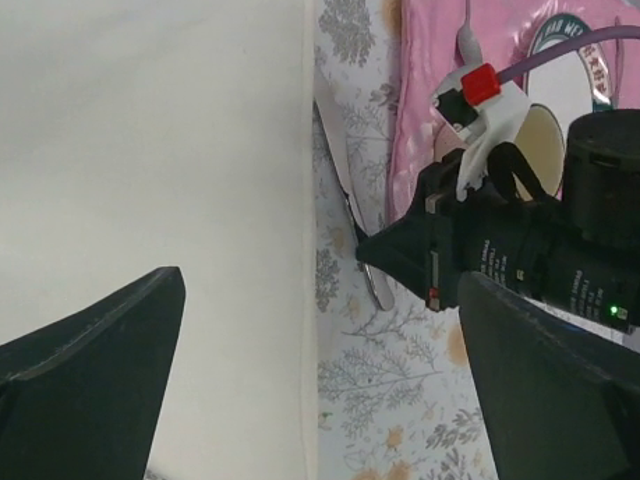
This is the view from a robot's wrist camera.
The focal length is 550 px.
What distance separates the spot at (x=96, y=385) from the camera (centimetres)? 9.7 centimetres from the camera.
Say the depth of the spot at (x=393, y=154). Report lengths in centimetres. Looks like 46.2 centimetres.
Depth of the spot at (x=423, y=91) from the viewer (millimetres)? That's 459 millimetres.
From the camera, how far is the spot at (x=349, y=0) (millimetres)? It's 433 millimetres away.
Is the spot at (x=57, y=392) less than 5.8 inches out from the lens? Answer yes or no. yes
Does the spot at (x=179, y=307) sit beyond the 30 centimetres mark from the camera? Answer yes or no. no
